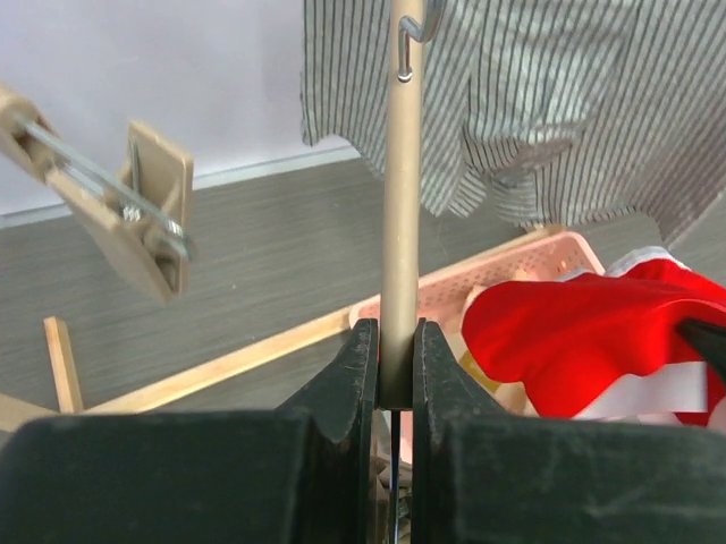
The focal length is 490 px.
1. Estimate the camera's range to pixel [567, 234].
22.2 inches.
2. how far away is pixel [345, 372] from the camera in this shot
It's roughly 3.9 inches from the lens.
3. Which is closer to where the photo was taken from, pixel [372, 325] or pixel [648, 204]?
It looks like pixel [372, 325] is nearer.
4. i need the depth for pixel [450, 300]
23.6 inches.
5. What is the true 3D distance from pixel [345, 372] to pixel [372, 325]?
Just about 1.4 inches.
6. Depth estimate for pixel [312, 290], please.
Around 24.5 inches.
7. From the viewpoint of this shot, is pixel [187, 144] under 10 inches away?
nope
